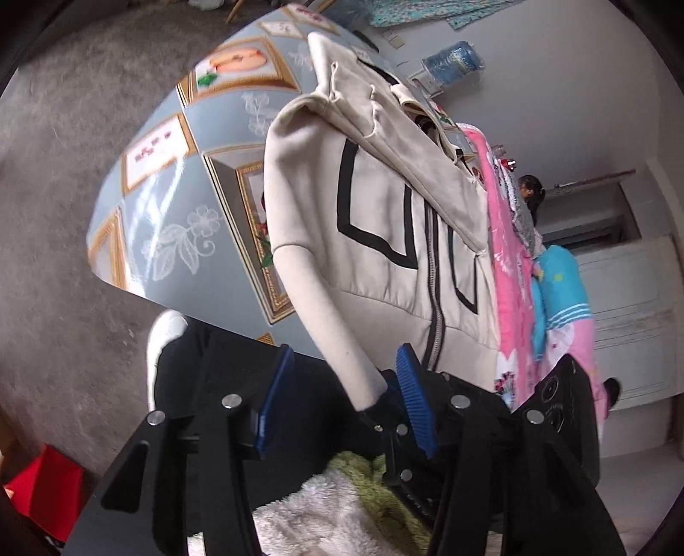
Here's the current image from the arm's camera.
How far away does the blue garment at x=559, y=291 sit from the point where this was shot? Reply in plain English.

The range from the camera to the blue garment at x=559, y=291 is 0.917m.

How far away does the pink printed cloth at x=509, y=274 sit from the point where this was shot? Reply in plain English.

The range from the camera to the pink printed cloth at x=509, y=274 is 0.610m.

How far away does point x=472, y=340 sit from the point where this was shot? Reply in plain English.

The range from the camera to point x=472, y=340 is 0.377m.

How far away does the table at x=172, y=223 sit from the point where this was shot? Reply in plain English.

The range from the camera to the table at x=172, y=223 is 0.139m.

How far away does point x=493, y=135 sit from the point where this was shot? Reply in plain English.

The range from the camera to point x=493, y=135 is 1.800m.

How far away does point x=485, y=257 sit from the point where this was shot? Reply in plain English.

The range from the camera to point x=485, y=257 is 0.460m.

